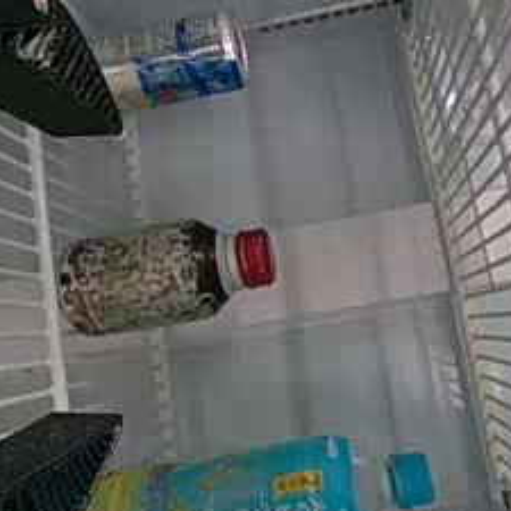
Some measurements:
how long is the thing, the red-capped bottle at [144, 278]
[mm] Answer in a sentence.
The estimate for the length of the red-capped bottle at [144, 278] is 129 mm.
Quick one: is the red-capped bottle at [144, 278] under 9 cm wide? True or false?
true
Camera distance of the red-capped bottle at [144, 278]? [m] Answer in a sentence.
The depth of the red-capped bottle at [144, 278] is 0.29 m.
